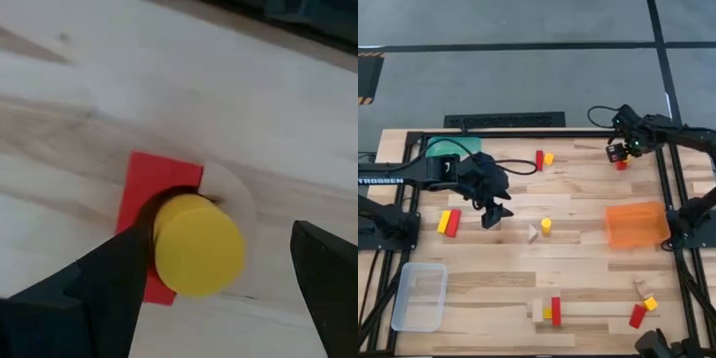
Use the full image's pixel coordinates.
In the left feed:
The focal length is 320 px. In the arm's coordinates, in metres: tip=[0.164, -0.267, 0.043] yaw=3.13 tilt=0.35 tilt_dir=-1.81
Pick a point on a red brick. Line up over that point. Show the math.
Red brick: pixel (152, 200)
Where the gripper would land: (221, 235)
Offset right in the picture ≈ -0.023 m
Offset up in the picture ≈ 0.010 m
Picture right, in the arm's axes = (cos(yaw), sin(yaw)) = (cos(3.13), sin(3.13)) = (-1.000, 0.012)
Picture up, in the arm's axes = (-sin(yaw), cos(yaw)) = (-0.012, -1.000)
Move = offset right · picture right + offset up · picture up = -0.023 · (-1.000, 0.012) + 0.010 · (-0.012, -1.000) = (0.023, -0.010) m
Target = tip + move = (0.164, -0.267) + (0.023, -0.010) = (0.187, -0.277) m
Length of the move = √(0.023² + (-0.010)²) = 0.025 m
Lined up to begin with (within 0.02 m)? 0.025 ≥ 0.02, so no
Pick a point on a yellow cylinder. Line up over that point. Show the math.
Yellow cylinder: pixel (197, 245)
Where the gripper would land: (221, 235)
Offset right in the picture ≈ -0.008 m
Offset up in the picture ≈ -0.002 m
Picture right, in the arm's axes = (cos(yaw), sin(yaw)) = (cos(3.13), sin(3.13)) = (-1.000, 0.012)
Picture up, in the arm's axes = (-sin(yaw), cos(yaw)) = (-0.012, -1.000)
Move = offset right · picture right + offset up · picture up = -0.008 · (-1.000, 0.012) + (-0.002) · (-0.012, -1.000) = (0.008, 0.002) m
Target = tip + move = (0.164, -0.267) + (0.008, 0.002) = (0.172, -0.265) m
Length of the move = √(0.008² + 0.002²) = 0.008 m
Lined up to begin with (within 0.02 m)? 0.008 < 0.02, so yes
